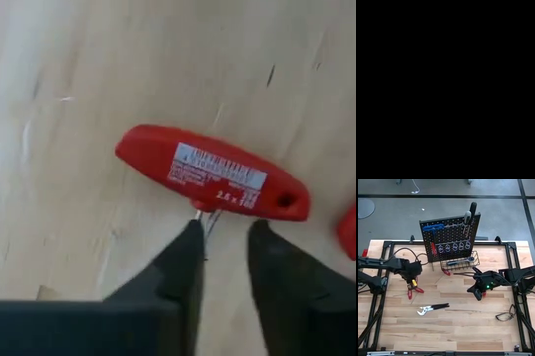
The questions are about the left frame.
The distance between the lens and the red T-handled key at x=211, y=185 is 11.1cm.
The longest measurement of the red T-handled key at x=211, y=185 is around 7.2cm.
